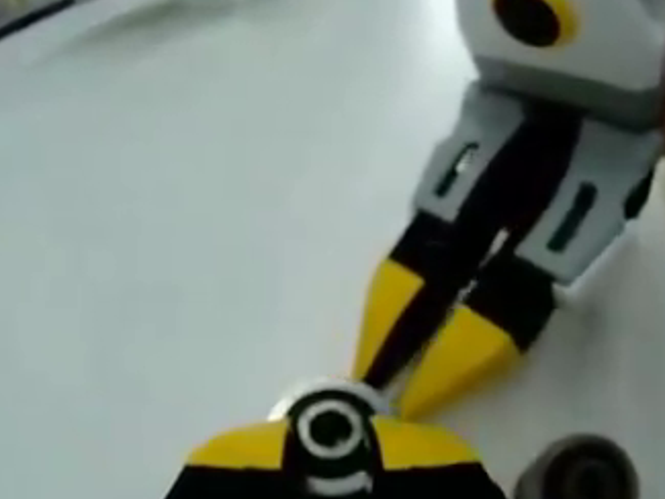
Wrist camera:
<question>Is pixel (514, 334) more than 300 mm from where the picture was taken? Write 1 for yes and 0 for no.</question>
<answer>0</answer>
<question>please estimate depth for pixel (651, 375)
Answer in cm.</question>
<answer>14.7 cm</answer>
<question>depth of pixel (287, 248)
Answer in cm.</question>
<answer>21.0 cm</answer>
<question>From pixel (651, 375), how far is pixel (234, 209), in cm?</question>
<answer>22.5 cm</answer>
